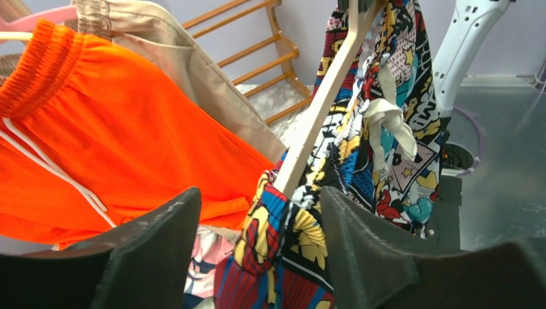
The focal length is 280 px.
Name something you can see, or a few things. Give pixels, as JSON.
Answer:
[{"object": "shorts", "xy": [283, 251]}]

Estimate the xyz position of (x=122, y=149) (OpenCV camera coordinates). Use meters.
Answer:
(-0.235, -0.013, 0.424)

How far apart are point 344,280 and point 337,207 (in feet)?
0.09

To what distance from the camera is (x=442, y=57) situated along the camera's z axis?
0.48 metres

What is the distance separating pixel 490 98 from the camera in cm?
68.9

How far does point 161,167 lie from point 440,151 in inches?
19.75

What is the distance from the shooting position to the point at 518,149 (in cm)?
58.3

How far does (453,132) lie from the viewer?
0.65 m

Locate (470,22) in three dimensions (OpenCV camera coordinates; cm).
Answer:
(30.9, -21.6, 43.7)

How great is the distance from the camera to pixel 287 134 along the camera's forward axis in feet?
2.57

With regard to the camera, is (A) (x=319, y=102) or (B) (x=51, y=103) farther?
(B) (x=51, y=103)

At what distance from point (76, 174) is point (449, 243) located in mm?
642

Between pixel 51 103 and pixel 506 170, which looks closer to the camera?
pixel 51 103

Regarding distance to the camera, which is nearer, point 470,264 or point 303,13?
point 470,264

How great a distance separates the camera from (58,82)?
33.9 centimetres

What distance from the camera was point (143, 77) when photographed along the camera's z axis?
368 mm

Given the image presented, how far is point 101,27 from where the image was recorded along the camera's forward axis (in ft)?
1.24

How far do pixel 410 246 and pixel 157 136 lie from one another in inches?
16.94
